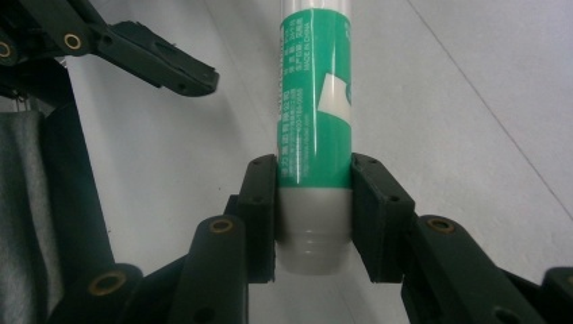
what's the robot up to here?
gripping a glue stick
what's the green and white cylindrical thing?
It looks like a glue stick with a printed label.
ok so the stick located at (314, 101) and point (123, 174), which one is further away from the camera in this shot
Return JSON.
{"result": "point (123, 174)"}
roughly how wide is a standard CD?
A standard CD is about 12 cm across.
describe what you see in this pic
A black gripper has its jaws around a green and white tube over a pale surface, with part of another black mechanism and some grey fabric at the left.
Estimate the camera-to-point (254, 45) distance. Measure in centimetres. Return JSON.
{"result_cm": 16.2}
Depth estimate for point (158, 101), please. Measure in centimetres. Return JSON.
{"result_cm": 17.3}
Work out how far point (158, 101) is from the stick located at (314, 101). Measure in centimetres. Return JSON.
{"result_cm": 13.0}
